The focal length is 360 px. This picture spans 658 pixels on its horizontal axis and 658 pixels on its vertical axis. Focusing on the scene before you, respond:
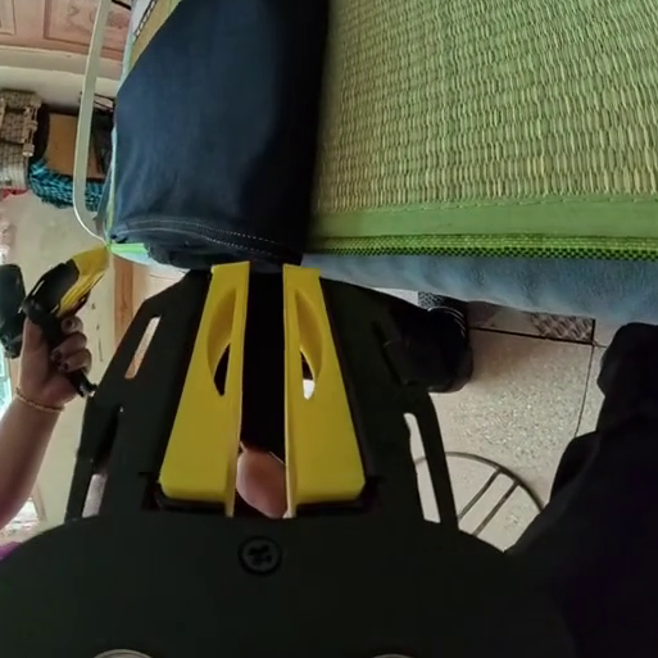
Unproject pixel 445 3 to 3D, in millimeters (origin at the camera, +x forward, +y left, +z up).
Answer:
(161, -83, 193)

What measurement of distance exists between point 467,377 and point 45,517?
15.067ft

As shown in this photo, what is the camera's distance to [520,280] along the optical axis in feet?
0.599

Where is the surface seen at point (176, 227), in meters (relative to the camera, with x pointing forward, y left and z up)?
(0.312, 0.144, 0.095)

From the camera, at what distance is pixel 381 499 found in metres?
0.065

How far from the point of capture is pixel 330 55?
9.16 inches

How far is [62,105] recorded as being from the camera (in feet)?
6.312

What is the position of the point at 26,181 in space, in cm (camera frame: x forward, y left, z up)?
(192.3, 224.4, 106.0)

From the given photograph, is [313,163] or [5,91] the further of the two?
[5,91]

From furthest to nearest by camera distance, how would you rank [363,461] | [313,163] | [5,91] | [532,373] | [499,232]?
[5,91], [532,373], [313,163], [499,232], [363,461]

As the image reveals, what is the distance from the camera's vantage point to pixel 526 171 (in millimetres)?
147

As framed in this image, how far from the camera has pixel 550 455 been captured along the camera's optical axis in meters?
0.716

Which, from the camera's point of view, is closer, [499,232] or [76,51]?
[499,232]

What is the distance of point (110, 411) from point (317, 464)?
0.045 m

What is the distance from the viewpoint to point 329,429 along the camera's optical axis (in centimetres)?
7.5

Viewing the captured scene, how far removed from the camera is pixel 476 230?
0.169 m

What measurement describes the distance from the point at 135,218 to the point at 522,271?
1.392 ft

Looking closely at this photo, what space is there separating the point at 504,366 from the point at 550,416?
158mm

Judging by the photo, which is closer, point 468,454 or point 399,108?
point 399,108

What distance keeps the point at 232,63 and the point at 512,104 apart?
0.234 metres

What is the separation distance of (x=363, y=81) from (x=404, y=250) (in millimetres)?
124

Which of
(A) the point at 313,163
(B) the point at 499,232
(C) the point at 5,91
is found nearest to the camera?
(B) the point at 499,232

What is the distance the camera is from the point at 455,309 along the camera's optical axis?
820 mm
